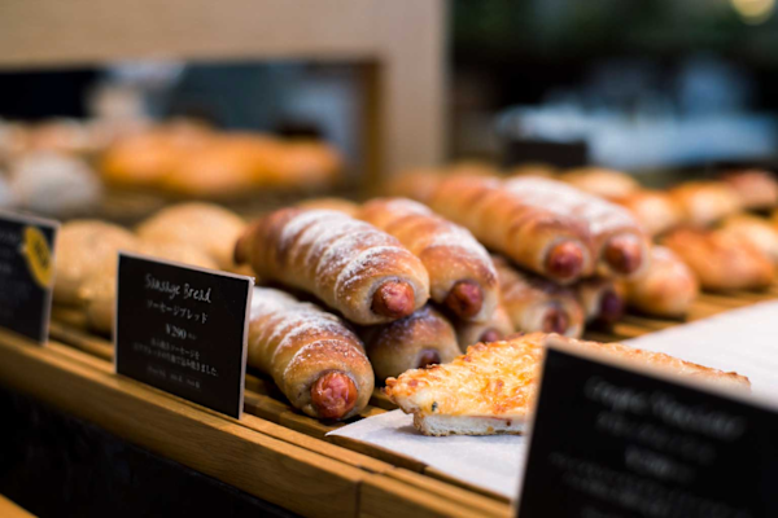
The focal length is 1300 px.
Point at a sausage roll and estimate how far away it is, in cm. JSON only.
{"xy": [336, 262], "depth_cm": 68.7}
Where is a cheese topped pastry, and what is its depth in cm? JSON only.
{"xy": [505, 385], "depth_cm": 63.9}
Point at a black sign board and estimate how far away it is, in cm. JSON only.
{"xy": [183, 330], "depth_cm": 67.1}
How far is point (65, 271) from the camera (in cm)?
85.3
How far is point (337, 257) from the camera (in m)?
0.690
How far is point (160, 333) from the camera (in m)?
0.687
